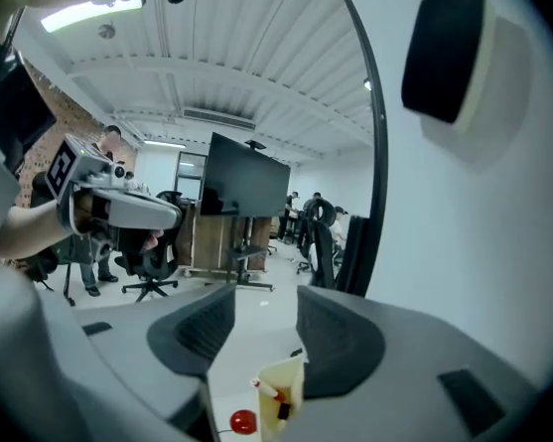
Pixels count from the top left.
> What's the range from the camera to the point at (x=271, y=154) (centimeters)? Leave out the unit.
426.8
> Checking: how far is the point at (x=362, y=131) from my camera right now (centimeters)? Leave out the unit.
260.1
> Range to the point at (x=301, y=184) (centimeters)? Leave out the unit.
507.7
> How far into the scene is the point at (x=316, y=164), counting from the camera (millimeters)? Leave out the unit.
4567
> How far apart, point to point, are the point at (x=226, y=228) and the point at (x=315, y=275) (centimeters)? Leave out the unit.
133.2
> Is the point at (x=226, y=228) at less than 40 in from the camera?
No
